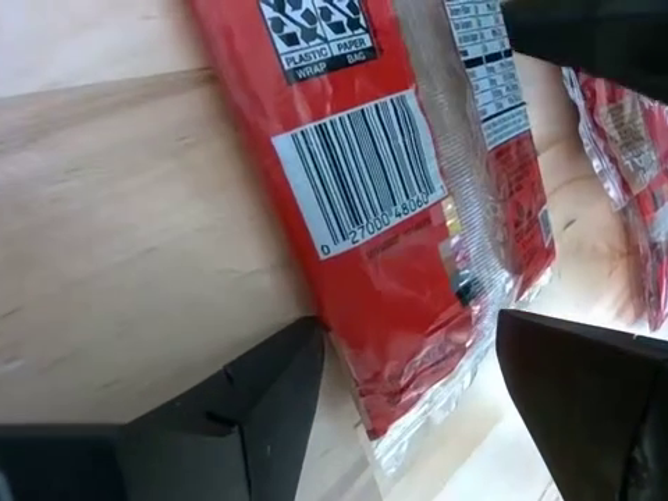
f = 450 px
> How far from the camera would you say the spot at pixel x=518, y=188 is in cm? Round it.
13 cm
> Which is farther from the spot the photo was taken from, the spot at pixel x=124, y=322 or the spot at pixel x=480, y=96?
The spot at pixel x=480, y=96
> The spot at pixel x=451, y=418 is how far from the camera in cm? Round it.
12 cm
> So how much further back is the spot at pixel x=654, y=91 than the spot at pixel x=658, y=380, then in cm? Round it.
8 cm
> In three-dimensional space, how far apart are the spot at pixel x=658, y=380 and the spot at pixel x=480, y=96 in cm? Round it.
8 cm
